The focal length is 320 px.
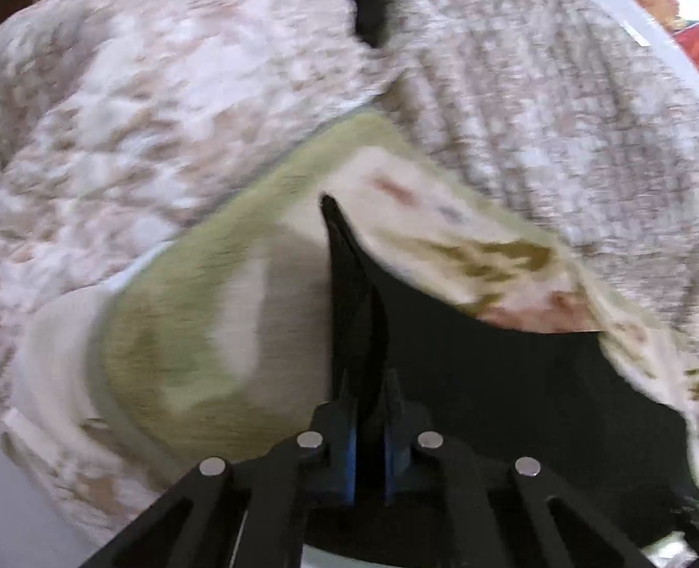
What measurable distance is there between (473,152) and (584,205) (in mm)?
230

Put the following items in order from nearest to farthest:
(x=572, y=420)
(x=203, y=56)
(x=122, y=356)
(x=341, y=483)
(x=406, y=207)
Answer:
(x=341, y=483), (x=122, y=356), (x=203, y=56), (x=572, y=420), (x=406, y=207)

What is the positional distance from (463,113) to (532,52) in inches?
6.81

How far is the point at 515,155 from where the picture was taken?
1.391ft

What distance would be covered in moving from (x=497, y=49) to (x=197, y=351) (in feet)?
1.770

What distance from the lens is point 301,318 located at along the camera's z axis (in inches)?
6.71

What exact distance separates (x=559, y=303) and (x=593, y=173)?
0.989ft

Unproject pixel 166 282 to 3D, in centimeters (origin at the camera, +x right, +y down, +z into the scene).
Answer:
(-9.6, -0.1, 14.7)

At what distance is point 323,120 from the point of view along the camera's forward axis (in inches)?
12.76

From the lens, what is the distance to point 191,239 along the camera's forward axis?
16.8 cm

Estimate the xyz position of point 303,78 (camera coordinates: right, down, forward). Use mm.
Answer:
(-44, -186, 242)

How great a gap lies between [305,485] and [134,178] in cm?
18.5

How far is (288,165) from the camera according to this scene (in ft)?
0.807

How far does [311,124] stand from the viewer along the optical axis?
303 mm

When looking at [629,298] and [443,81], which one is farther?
[629,298]

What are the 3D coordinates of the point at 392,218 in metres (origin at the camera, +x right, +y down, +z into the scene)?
(0.038, -0.058, 0.274)

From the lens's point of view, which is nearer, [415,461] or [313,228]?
[415,461]

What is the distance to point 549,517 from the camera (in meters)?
0.043

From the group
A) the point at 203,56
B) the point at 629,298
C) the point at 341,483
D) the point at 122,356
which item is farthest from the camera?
the point at 629,298

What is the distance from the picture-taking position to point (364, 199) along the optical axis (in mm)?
271

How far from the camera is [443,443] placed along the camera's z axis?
0.073 m

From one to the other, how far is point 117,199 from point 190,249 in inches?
2.50

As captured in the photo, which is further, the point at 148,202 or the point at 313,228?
the point at 313,228
